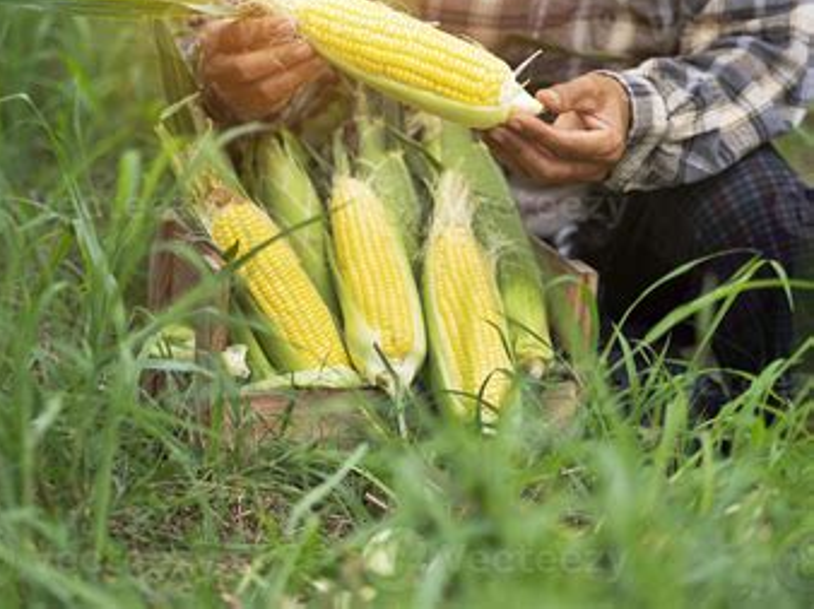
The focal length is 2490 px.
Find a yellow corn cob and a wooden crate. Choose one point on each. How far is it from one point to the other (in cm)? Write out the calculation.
Yellow corn cob: at (396, 51), depth ≈ 179.7 cm
Wooden crate: at (335, 403), depth ≈ 170.6 cm
Gap in the image plane ≈ 25.1 cm
Depth gap = 179.7 - 170.6 = 9.1 cm
Distance = sqrt(gap in the image plane^2 + depth gap^2) = sqrt(25.1^2 + 9.1^2) = 26.7 cm
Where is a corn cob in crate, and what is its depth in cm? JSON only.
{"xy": [463, 309], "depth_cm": 183.0}
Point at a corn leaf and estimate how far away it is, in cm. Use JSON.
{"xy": [107, 3], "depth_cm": 176.3}
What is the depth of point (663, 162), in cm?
195.2
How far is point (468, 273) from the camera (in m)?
1.857
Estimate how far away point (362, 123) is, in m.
1.986
